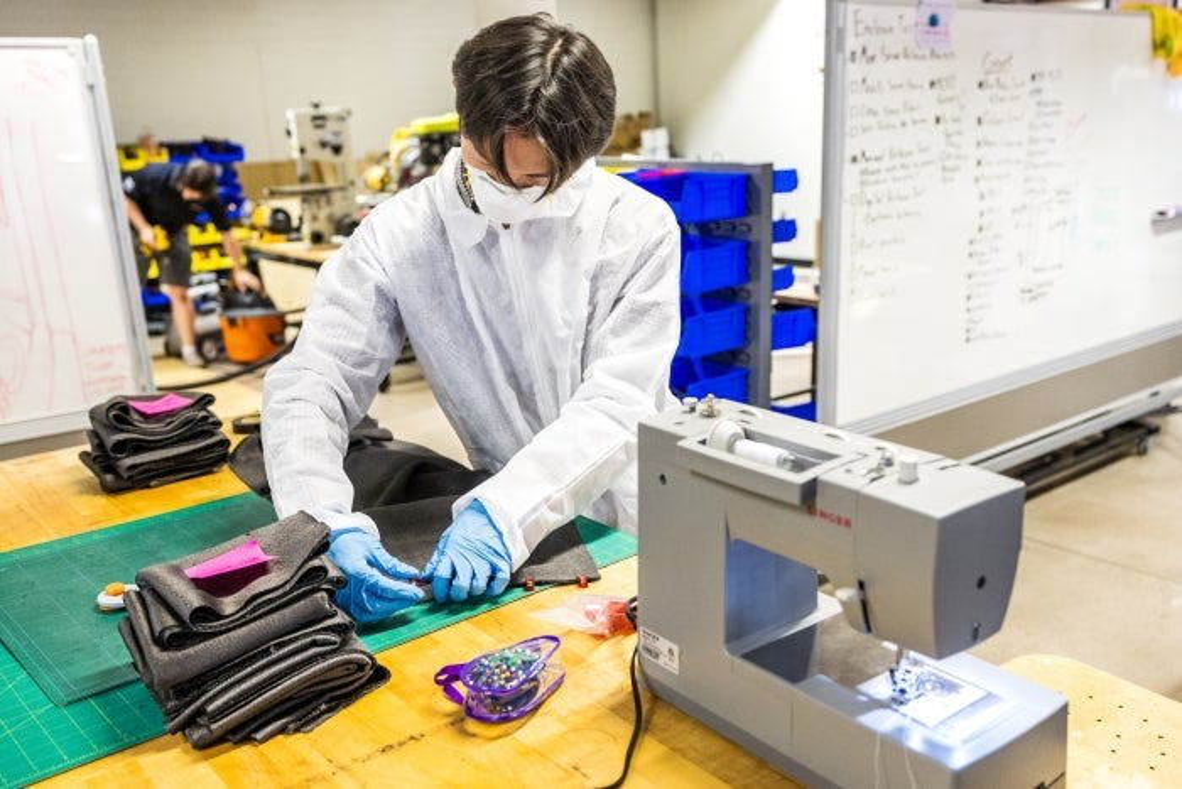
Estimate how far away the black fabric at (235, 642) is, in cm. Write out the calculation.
Edge pixels: (135, 668), (326, 593)
Physical span ~ 21.9 cm
Span in pixels = sqrt((326 - 135)**2 + (668 - 593)**2) = 205 px
Focal length ~ 980 px
Distance from the camera = focal length * physical span / span in pixels = 980 * 21.9 / 205 = 104.7 cm
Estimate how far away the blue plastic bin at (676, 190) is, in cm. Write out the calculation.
Edge pixels: (619, 174), (748, 178)
Physical span ~ 37.9 cm
Span in pixels = sqrt((748 - 619)**2 + (178 - 174)**2) = 129 px
Distance from the camera = focal length * physical span / span in pixels = 980 * 37.9 / 129 = 287.9 cm
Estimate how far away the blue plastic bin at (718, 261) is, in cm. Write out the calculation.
Edge pixels: (681, 265), (748, 265)
Physical span ~ 20.0 cm
Span in pixels = 748 - 681 = 67 px
Distance from the camera = focal length * physical span / span in pixels = 980 * 20.0 / 67 = 292.5 cm
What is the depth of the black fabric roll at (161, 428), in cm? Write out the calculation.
Edge pixels: (89, 434), (214, 402)
Physical span ~ 24.8 cm
Span in pixels = sqrt((214 - 89)**2 + (434 - 402)**2) = 129 px
Distance from the camera = focal length * physical span / span in pixels = 980 * 24.8 / 129 = 188.4 cm
